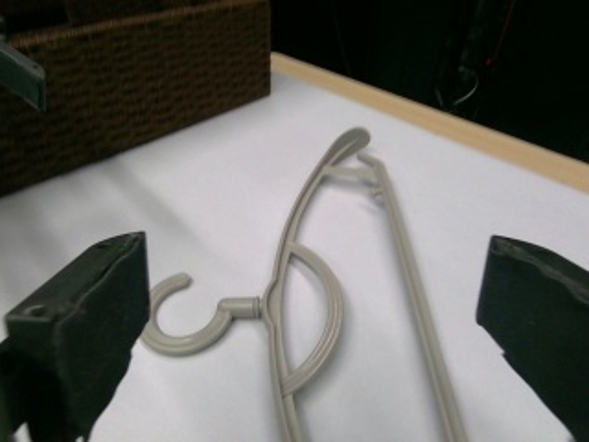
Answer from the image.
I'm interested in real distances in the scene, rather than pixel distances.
How much distance lies between pixel (153, 369) and pixel (83, 76), point to point? Tell me briefly.
Answer:
The distance of pixel (153, 369) from pixel (83, 76) is about 27.2 centimetres.
between pixel (483, 391) and pixel (477, 93) which is further from camera
Use a full sentence.
Answer:
Of pixel (483, 391) and pixel (477, 93), the one with the larger depth is pixel (477, 93).
Estimate the camera's range to pixel (83, 76). Tell me briefly.
Answer:
Pixel (83, 76) is at a depth of 35.3 centimetres.
How much farther away does pixel (8, 267) sit than pixel (253, 345)? Use a full sentence.
Answer:
The difference in camera distance, pixel (8, 267) minus pixel (253, 345), is 4.8 centimetres.
whether pixel (575, 81) is farther from the viewer than pixel (153, 369)
Answer:
yes
How far does pixel (483, 391) sit from pixel (253, 345)? Tell me briefly.
Answer:
The distance separating pixel (253, 345) and pixel (483, 391) is roughly 13.4 centimetres.
